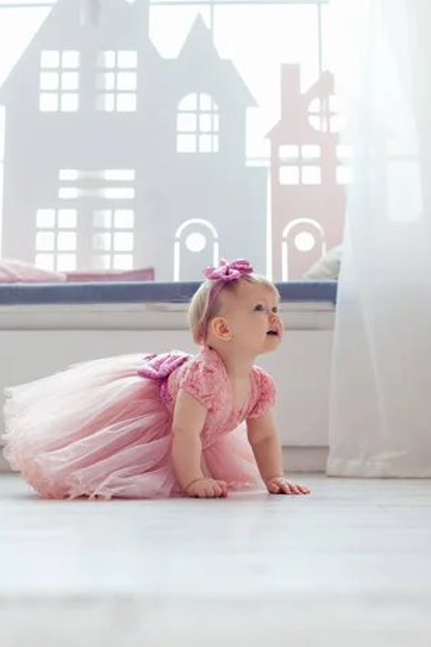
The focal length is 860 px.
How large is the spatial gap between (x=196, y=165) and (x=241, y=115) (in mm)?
260

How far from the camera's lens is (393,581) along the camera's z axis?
1.73 ft

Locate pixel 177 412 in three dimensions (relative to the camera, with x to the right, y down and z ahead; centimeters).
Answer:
(-6, 14, 141)

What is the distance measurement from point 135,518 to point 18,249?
2.35 meters

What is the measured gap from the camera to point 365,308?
6.14 ft

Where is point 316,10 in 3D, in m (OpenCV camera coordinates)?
(0.39, -1.21, 3.32)

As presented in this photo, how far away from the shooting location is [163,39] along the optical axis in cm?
334

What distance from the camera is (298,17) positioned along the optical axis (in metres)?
3.33

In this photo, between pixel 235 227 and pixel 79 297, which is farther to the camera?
pixel 235 227

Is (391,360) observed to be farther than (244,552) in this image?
Yes

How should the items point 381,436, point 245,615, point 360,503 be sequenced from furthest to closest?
point 381,436 > point 360,503 > point 245,615

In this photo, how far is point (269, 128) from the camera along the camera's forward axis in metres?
3.31

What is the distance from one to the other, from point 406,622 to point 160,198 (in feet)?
9.53

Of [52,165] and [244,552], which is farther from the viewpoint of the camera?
[52,165]

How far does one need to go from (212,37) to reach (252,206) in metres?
0.67

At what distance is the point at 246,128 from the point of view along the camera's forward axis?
10.8 ft

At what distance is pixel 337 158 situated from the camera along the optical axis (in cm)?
325

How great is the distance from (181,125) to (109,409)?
80.4 inches

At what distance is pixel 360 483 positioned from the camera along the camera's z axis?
164cm

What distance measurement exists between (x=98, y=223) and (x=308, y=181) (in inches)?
31.8

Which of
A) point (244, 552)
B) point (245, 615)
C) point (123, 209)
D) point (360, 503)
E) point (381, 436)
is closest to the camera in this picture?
point (245, 615)

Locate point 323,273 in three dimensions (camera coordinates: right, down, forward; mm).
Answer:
(343, -157, 2736)

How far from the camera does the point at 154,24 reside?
11.0ft
